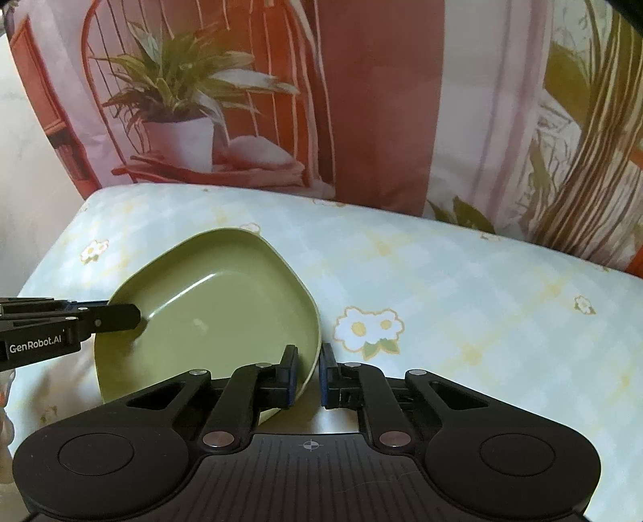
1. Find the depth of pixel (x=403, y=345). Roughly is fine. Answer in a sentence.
From where the picture was taken, pixel (x=403, y=345) is about 18 centimeters away.
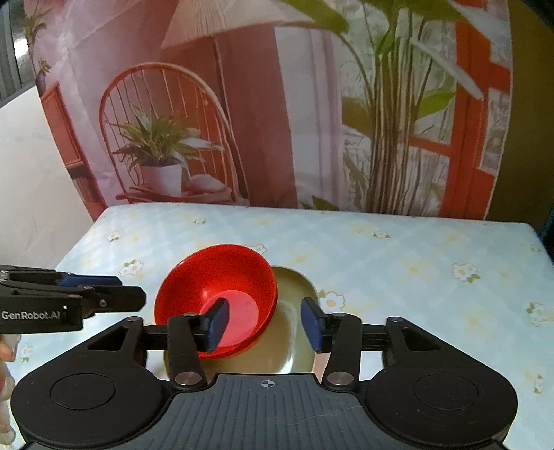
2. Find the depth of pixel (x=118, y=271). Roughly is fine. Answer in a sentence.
From where the picture was taken, pixel (x=118, y=271) is about 39 centimeters away.
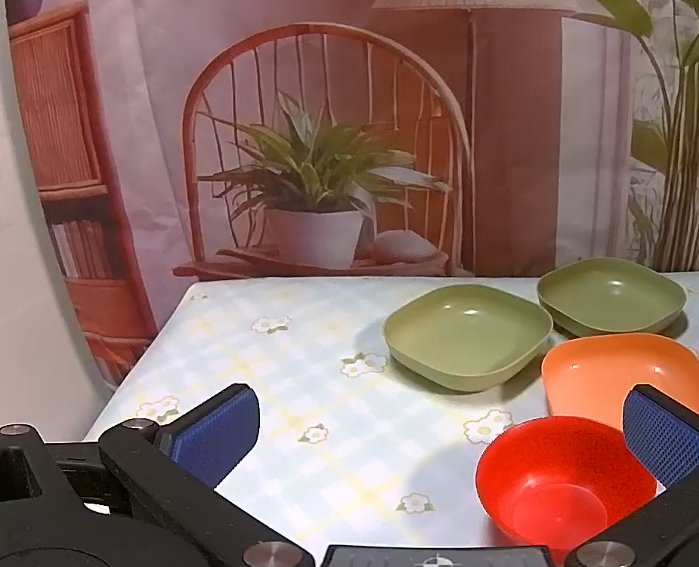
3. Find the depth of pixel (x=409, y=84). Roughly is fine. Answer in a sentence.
From where the picture was taken, pixel (x=409, y=84) is about 66 centimeters away.
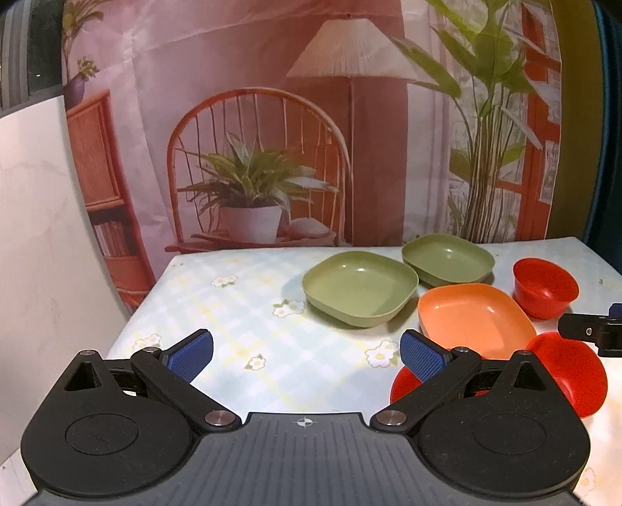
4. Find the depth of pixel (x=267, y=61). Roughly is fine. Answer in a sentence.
From where the picture was taken, pixel (x=267, y=61) is about 45 centimeters away.
